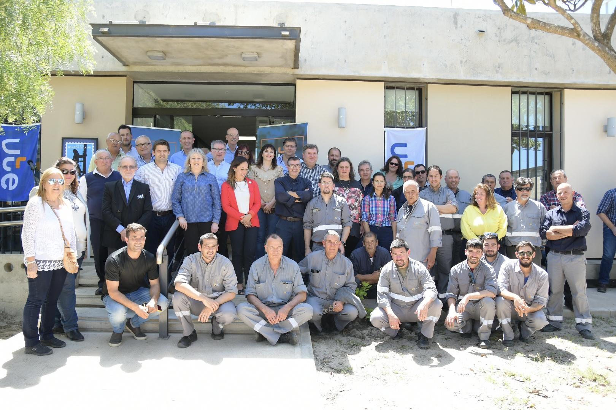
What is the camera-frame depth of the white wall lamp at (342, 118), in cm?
828.9
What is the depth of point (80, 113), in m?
8.20
